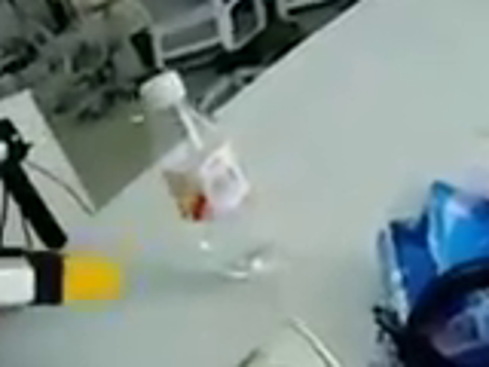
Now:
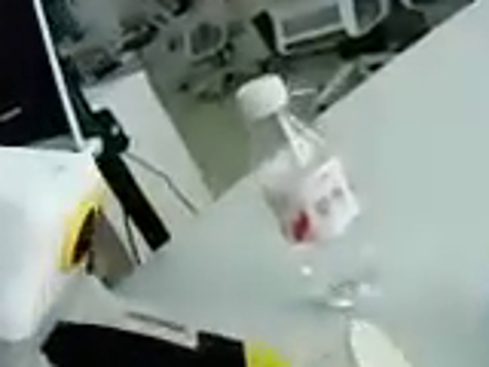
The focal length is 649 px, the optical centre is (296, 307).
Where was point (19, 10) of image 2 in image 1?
out of view
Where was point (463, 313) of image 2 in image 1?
[347, 273]
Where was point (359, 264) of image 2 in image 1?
[252, 239]
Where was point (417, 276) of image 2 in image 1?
[304, 248]
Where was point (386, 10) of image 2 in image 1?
[263, 23]
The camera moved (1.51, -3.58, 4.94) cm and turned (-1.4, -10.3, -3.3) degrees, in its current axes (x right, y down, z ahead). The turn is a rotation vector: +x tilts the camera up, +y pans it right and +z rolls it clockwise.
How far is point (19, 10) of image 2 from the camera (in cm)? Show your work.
In image 1: out of view, so can't triangulate
Depth: about 57.2 cm
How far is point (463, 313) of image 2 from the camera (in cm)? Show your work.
In image 1: (347, 273)
Lens distortion: small
With the camera's turn undone = (347, 273) rotated by (1.4, 10.3, 3.3) degrees = (470, 262)
Parallax in y = 262 - 313 = -51 px
Pixels from centre = 262 - 307 = -45 px
Depth = (focal length * move down - pixels from centre * move ahead) / parallax = (649 * (-3.58) - (-45) * 4.94) / (-51) = (-2323.42 - (-222.3)) / (-51) = -2101.12 / (-51) = 41.2 cm
